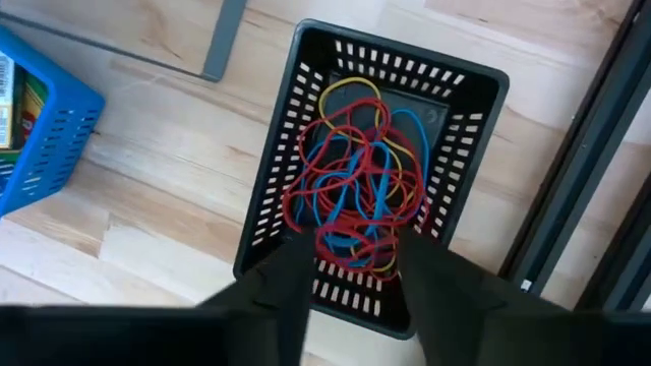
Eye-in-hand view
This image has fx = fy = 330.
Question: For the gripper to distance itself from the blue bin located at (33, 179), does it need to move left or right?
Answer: right

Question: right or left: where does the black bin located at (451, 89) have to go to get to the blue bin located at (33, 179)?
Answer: left

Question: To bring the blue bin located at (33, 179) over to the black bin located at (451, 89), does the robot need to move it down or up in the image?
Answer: up

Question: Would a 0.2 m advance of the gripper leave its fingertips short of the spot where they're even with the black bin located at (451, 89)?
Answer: No.

